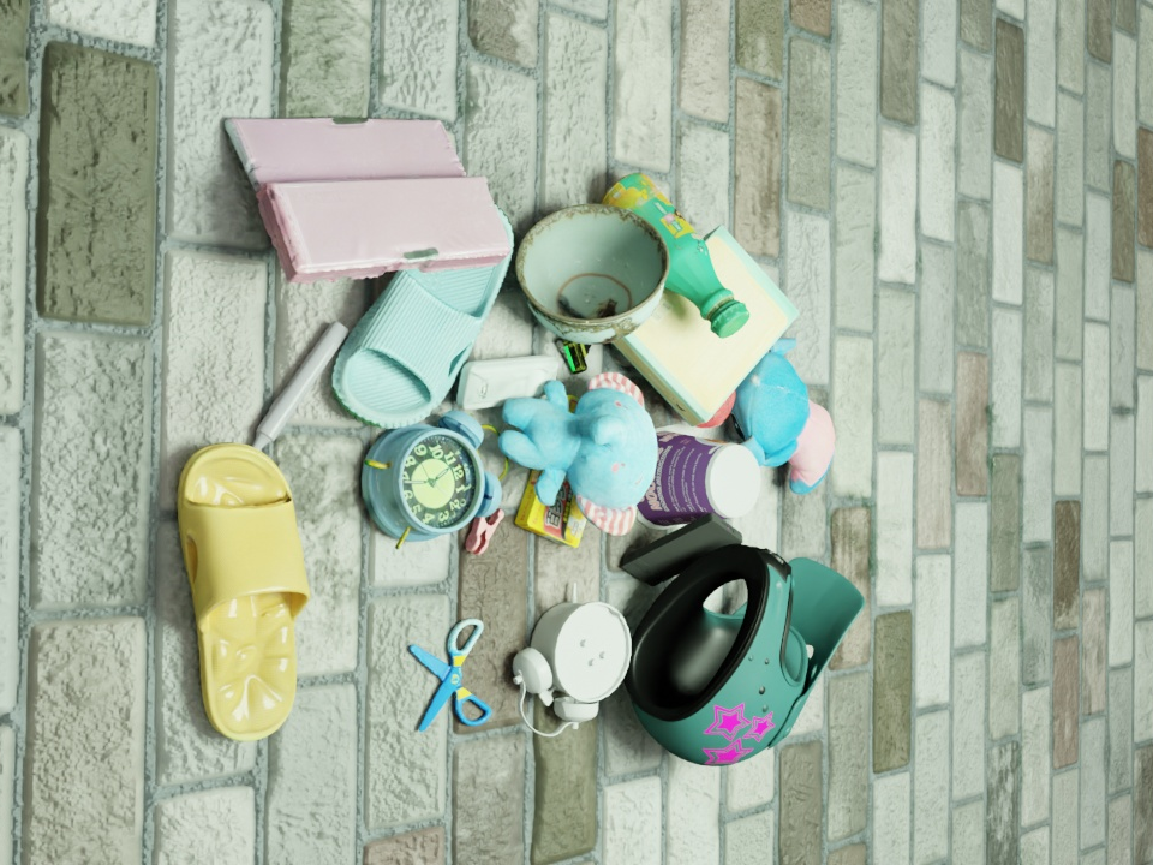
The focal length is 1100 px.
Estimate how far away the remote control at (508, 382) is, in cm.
113.7
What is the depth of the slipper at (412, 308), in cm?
107.3
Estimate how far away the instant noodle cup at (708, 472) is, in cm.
126.3
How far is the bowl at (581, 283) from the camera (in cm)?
116.9
